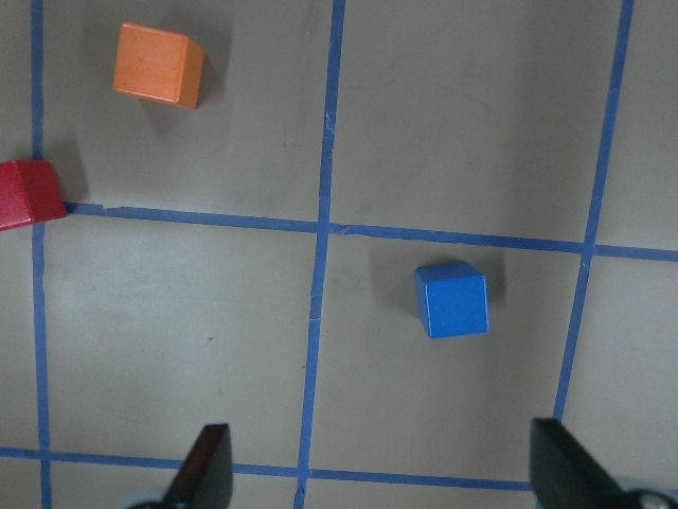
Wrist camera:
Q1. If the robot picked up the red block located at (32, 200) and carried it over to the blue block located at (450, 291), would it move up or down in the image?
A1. down

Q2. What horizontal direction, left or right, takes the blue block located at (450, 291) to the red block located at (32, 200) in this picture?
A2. left

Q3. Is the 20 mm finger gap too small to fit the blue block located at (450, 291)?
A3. yes

